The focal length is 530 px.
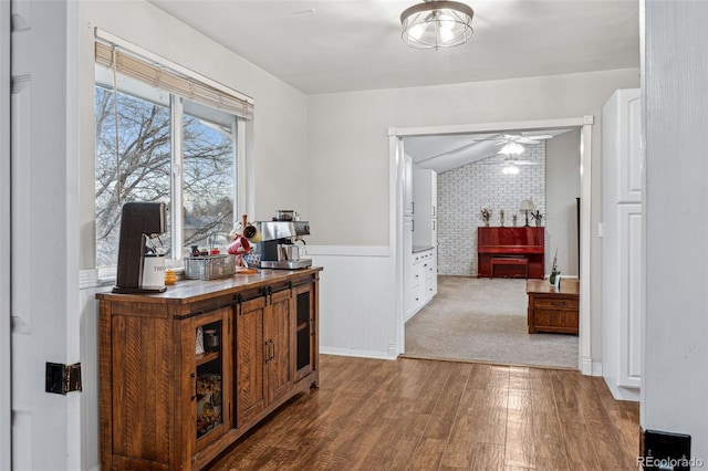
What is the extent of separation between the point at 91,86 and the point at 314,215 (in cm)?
269

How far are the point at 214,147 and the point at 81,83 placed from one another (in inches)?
50.2

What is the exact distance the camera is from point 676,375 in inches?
29.9

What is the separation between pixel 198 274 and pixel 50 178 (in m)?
1.93

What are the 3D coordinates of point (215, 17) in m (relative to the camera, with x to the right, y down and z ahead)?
(-0.81, -1.28, 3.13)

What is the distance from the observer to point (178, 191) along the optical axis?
10.8 ft

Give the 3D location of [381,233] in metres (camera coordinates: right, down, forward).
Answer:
(0.24, -0.01, 4.80)

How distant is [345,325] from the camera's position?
490 centimetres

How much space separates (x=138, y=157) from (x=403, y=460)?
85.1 inches

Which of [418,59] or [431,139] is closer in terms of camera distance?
[418,59]

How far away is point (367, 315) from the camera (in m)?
4.82

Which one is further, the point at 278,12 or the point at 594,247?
the point at 594,247

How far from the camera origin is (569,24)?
3.24 metres

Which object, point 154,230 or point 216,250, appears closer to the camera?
point 154,230

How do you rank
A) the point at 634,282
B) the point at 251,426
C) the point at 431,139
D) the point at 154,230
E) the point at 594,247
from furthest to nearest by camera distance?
1. the point at 431,139
2. the point at 594,247
3. the point at 634,282
4. the point at 251,426
5. the point at 154,230

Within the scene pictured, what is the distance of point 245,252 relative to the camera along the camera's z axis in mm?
3527

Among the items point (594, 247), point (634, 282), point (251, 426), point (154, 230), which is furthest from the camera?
point (594, 247)

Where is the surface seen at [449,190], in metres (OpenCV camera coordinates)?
(2.20, -1.03, 12.29)

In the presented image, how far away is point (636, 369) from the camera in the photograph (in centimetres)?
353

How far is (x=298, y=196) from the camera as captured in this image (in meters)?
4.86

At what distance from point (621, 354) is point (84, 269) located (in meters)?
3.28

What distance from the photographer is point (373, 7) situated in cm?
299

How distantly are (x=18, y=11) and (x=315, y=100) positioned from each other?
154 inches
